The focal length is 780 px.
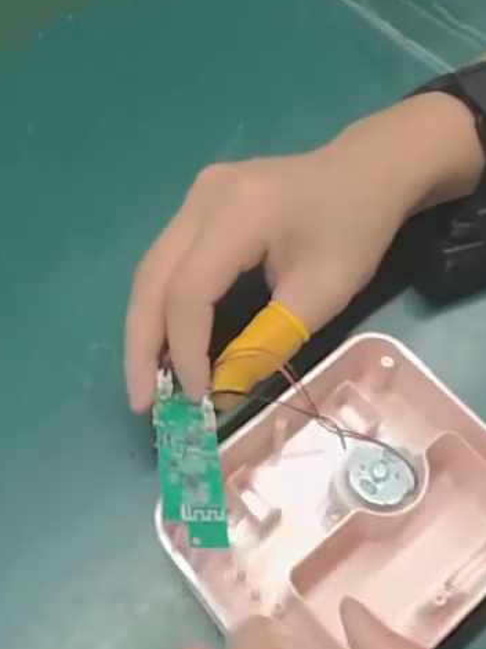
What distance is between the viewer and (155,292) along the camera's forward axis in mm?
305

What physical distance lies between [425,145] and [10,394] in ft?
1.008

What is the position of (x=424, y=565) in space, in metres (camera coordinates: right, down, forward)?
(0.070, 0.094, 0.340)

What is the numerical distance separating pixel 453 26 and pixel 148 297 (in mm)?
308

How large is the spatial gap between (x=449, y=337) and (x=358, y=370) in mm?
58

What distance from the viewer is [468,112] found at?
35.1 cm

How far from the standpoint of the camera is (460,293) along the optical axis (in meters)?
0.404

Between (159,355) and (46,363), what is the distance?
223 mm

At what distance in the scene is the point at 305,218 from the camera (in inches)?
11.87

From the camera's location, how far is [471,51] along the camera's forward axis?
0.479 meters

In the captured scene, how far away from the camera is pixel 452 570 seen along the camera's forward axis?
0.339m

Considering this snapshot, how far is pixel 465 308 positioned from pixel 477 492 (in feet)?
0.317

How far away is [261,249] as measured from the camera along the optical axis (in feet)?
0.989

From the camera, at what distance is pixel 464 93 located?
1.151 ft

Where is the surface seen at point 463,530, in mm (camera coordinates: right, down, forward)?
(87, 81, 346)

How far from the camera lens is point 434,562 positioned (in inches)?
13.42

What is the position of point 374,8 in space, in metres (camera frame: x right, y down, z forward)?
(0.085, -0.205, 0.496)
